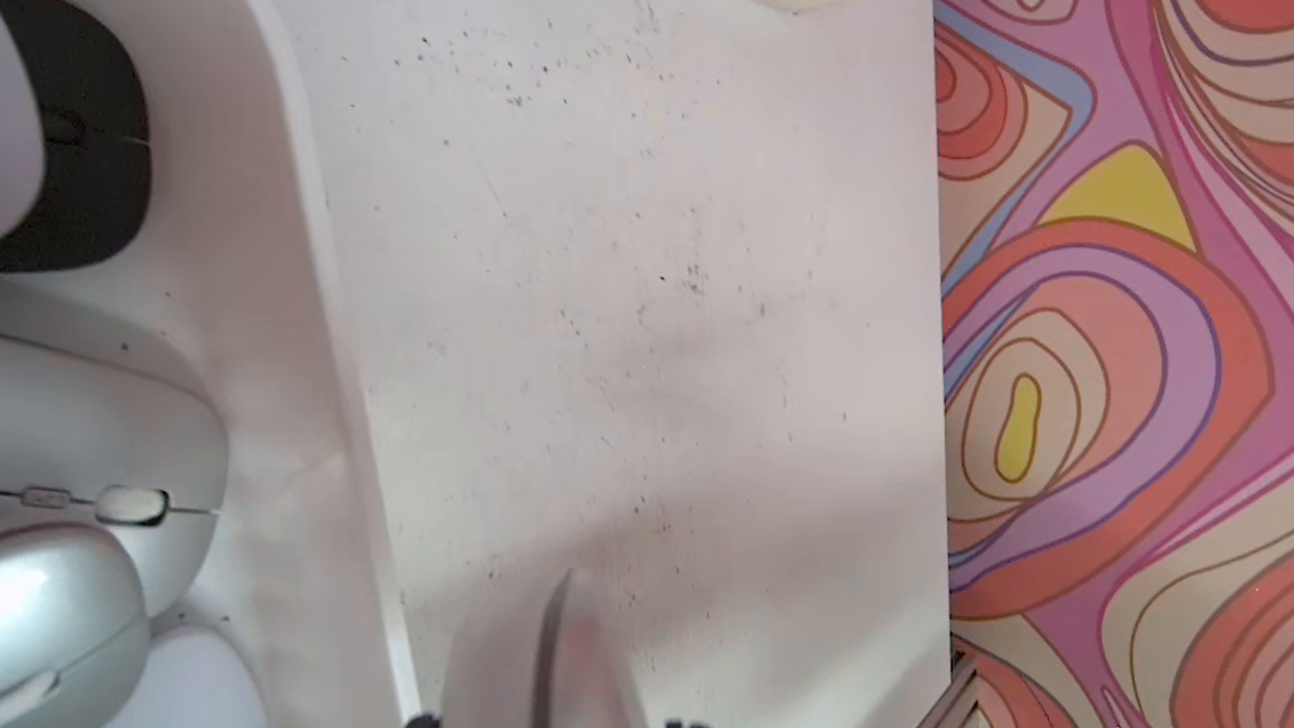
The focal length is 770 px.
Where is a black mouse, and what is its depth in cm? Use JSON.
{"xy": [78, 226], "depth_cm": 16.9}
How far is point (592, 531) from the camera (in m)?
0.325
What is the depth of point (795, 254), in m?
0.466
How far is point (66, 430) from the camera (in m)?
0.163
